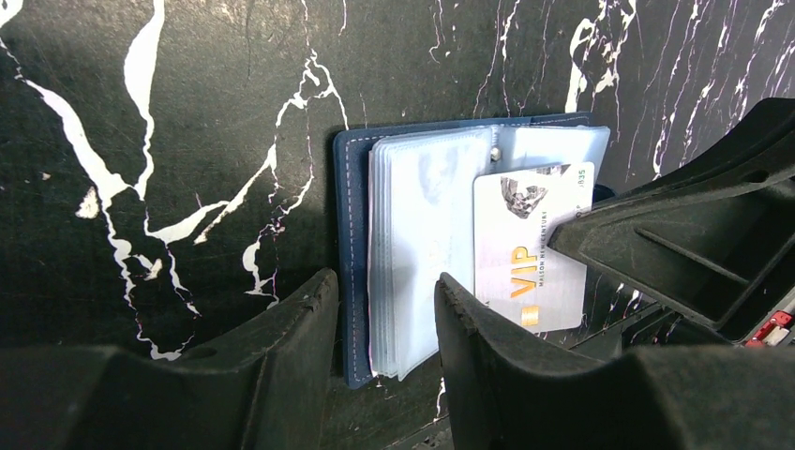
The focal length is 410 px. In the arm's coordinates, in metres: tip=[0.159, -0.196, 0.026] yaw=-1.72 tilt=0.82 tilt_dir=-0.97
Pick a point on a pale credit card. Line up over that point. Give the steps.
Pale credit card: pixel (528, 278)
Going straight down, the gripper lands at: (383, 277)
Offset right in the image ≈ 0.075 m
Offset up in the image ≈ -0.019 m
Image right, in the arm's axes = (cos(yaw), sin(yaw)) = (cos(-1.72), sin(-1.72)) = (-0.149, -0.989)
Image up, in the arm's axes = (-sin(yaw), cos(yaw)) = (0.989, -0.149)
Move = offset right * image right + offset up * image up = 0.075 * (-0.149, -0.989) + (-0.019) * (0.989, -0.149) = (-0.030, -0.071) m
Target = tip + move = (0.159, -0.196) + (-0.030, -0.071) = (0.129, -0.267) m
Distance to move = sqrt((-0.030)^2 + (-0.071)^2) = 0.077 m
Already lined up (within 0.02 m)? 0.077 >= 0.02, so no
